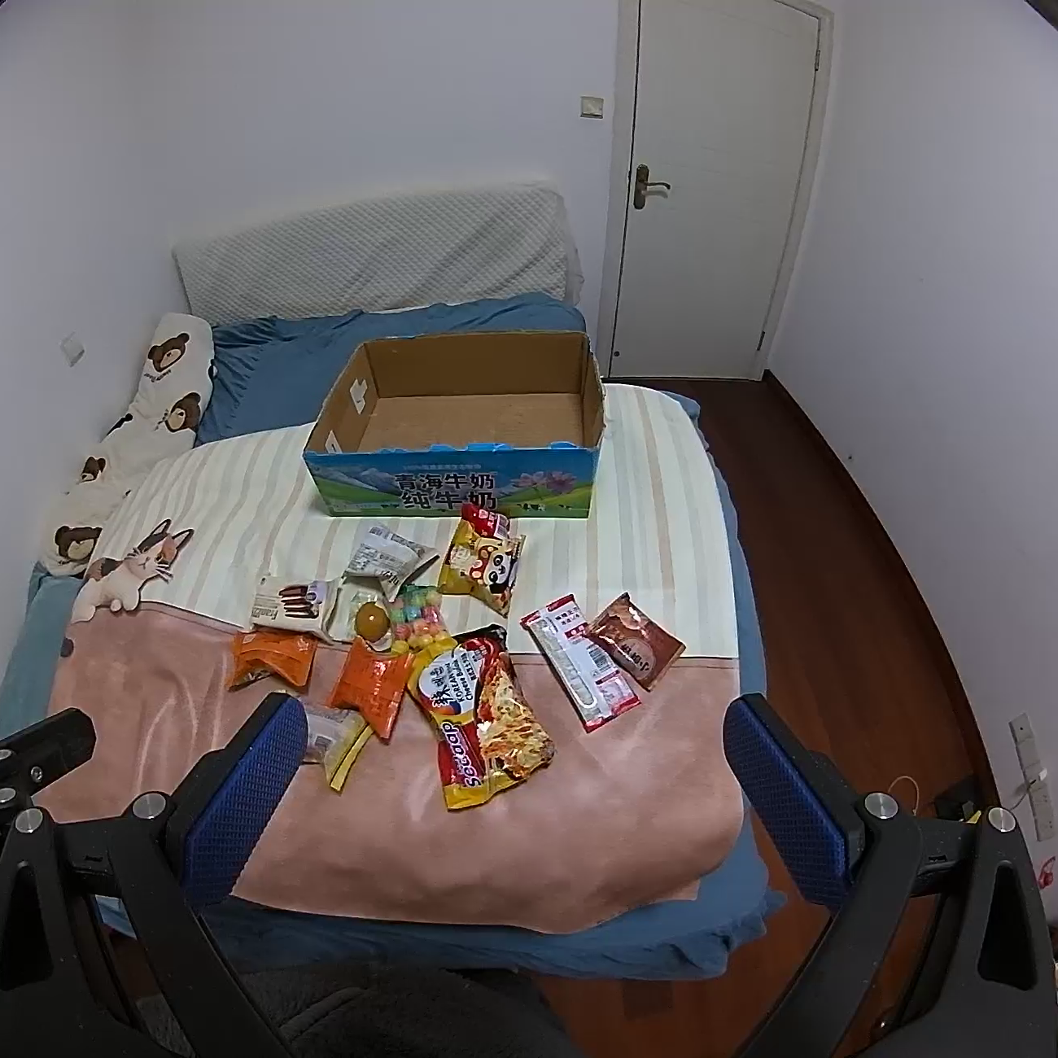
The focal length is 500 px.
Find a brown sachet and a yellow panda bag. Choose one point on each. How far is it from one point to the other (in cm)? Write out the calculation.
Brown sachet: pixel (633, 640), depth ≈ 49.4 cm
Yellow panda bag: pixel (483, 562), depth ≈ 52.6 cm
Offset in the image plane ≈ 17.2 cm
Depth offset = 52.6 − 49.4 = 3.2 cm
Total distance = √(offset in the image plane² + depth offset²) = √(17.2² + 3.2²) = 17.5 cm
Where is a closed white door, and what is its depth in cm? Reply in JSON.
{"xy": [714, 188], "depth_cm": 142.3}
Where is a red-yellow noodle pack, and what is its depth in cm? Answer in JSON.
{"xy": [483, 717], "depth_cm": 43.6}
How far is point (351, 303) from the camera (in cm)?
157.6
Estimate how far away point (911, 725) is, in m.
1.13
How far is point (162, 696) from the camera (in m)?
0.43
